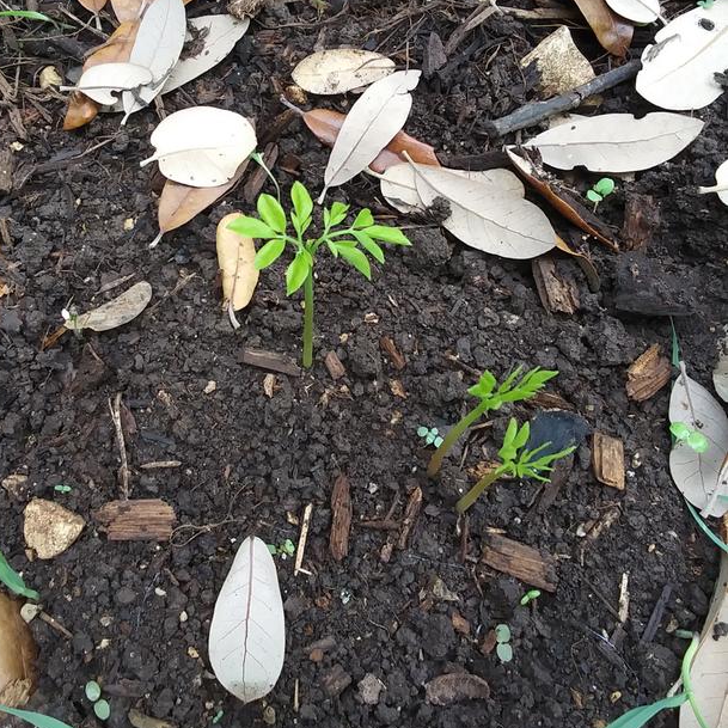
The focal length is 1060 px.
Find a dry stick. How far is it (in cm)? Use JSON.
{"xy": [563, 101], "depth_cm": 39.6}
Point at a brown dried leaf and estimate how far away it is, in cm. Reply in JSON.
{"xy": [389, 152], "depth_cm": 38.8}
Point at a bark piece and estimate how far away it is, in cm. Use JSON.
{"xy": [341, 518], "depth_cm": 33.1}
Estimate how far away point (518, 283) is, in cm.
37.2
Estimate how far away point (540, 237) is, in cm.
37.2
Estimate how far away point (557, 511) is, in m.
0.34
